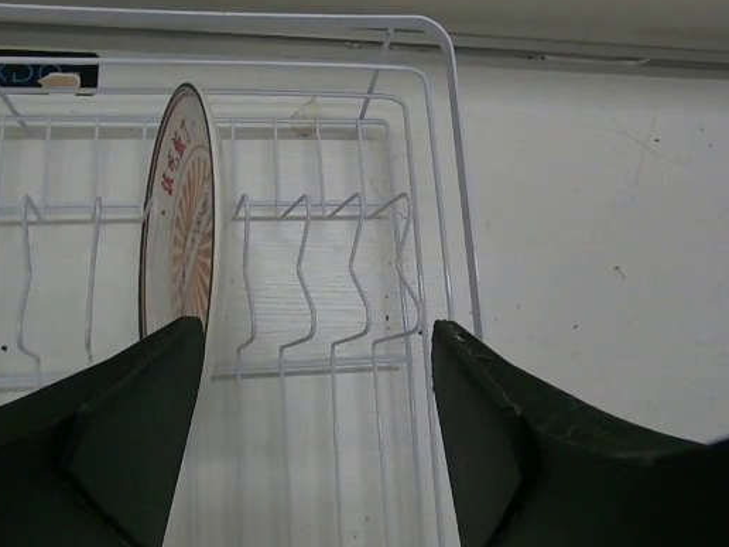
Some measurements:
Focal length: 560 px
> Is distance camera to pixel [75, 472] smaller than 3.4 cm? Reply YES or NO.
NO
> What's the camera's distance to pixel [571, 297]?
42.6 cm
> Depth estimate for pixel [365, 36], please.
43.6 cm
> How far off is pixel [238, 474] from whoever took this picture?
35.7 cm
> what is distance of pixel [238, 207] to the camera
39.0 cm
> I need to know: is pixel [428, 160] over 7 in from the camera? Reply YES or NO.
YES
